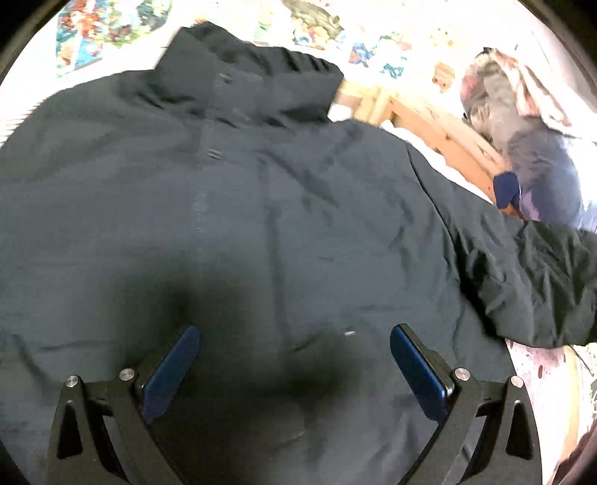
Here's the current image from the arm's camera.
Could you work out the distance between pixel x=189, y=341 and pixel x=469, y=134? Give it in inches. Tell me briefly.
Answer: Pixel x=189, y=341 and pixel x=469, y=134 are 28.7 in apart.
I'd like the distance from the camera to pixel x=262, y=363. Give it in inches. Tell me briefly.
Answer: Pixel x=262, y=363 lies at roughly 5.2 in from the camera.
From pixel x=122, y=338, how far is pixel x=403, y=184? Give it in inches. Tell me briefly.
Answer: The actual distance between pixel x=122, y=338 and pixel x=403, y=184 is close to 11.4 in.
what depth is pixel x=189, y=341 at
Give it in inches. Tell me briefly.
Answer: Pixel x=189, y=341 is at a depth of 3.8 in.
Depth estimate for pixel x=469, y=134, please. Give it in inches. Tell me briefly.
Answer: The distance between the lens and pixel x=469, y=134 is 16.6 in.
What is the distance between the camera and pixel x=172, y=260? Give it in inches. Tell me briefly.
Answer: Pixel x=172, y=260 sits 5.6 in from the camera.
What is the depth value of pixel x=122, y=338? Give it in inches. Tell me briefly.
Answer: Measured from the camera, pixel x=122, y=338 is 4.1 in away.
